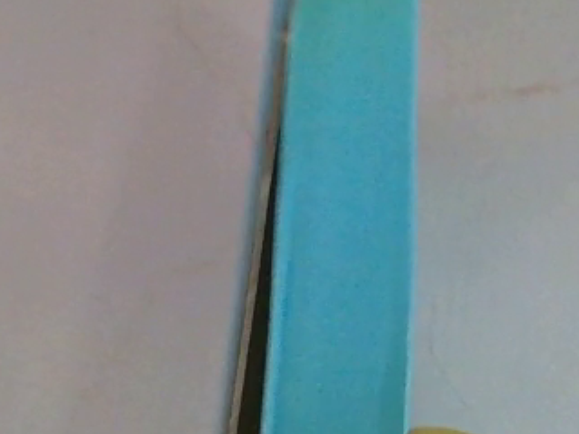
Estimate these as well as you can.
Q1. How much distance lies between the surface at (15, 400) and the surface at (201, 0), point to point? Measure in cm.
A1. 18.9 cm

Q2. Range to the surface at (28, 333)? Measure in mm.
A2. 285 mm

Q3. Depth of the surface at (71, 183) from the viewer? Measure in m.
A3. 0.299 m

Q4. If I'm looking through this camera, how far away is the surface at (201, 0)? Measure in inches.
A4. 12.3 in

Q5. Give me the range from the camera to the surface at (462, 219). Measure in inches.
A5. 10.7 in

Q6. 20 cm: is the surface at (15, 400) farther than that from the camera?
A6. yes

